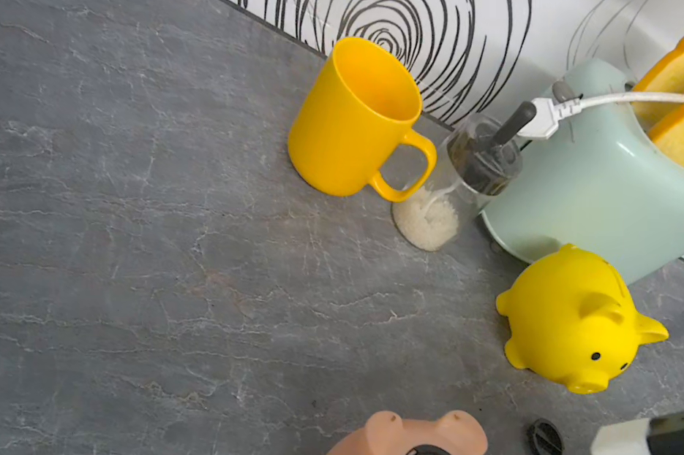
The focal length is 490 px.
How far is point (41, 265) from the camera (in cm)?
28.9
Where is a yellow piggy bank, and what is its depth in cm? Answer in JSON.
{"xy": [579, 328], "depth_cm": 39.6}
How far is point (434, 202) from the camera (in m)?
0.429
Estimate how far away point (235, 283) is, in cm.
34.9
